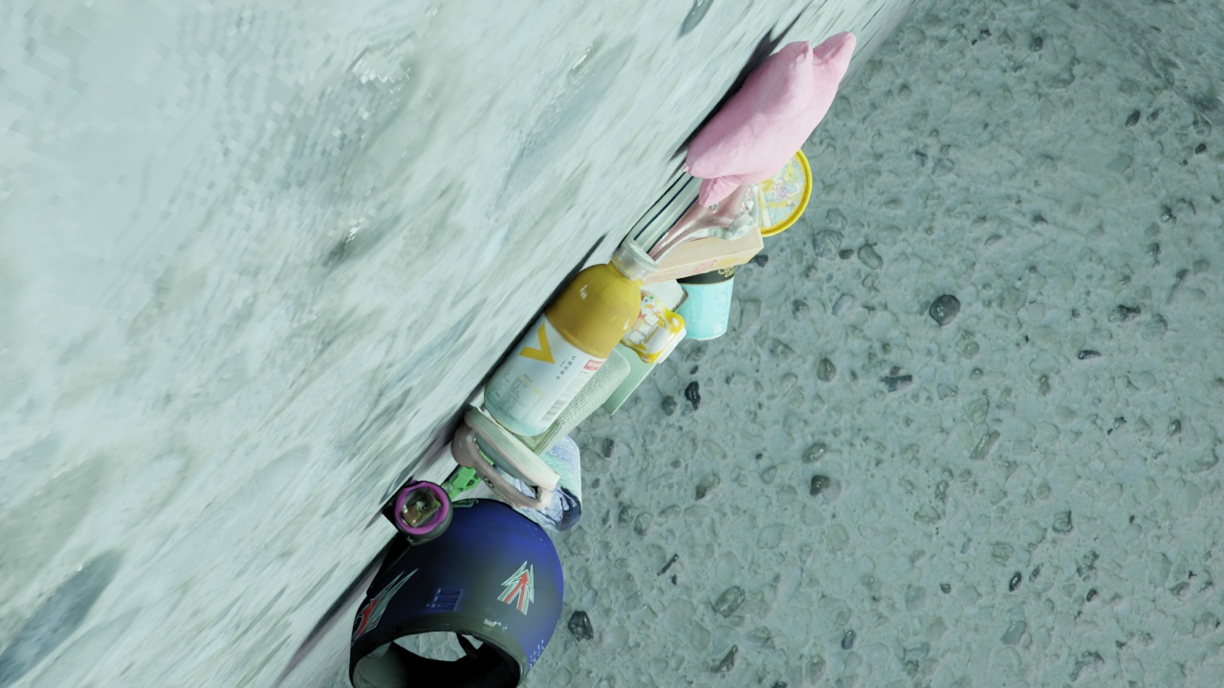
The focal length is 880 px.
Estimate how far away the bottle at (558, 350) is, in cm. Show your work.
Opposite edges: (645, 254), (499, 425)
Real size across the line of sight ~ 19.3 cm
Apparent size = sqrt((645 - 499)**2 + (425 - 254)**2) = 225 px
Distance = focal length * real size / apparent size = 880 * 19.3 / 225 = 75.5 cm
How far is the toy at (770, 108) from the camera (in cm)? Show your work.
Opposite edges: (850, 32), (699, 203)
Real size across the line of sight ~ 19.5 cm
Apparent size = sqrt((850 - 699)**2 + (203 - 32)**2) = 228 px
Distance = focal length * real size / apparent size = 880 * 19.5 / 228 = 75.3 cm
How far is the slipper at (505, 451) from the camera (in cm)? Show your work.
Opposite edges: (457, 428), (549, 502)
Real size across the line of sight ~ 11.5 cm
Apparent size = sqrt((549 - 457)**2 + (502 - 428)**2) = 118 px
Distance = focal length * real size / apparent size = 880 * 11.5 / 118 = 85.8 cm
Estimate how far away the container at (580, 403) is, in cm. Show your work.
Opposite edges: (529, 448), (626, 360)
Real size across the line of sight ~ 13.6 cm
Apparent size = sqrt((626 - 529)**2 + (448 - 360)**2) = 131 px
Distance = focal length * real size / apparent size = 880 * 13.6 / 131 = 91.4 cm
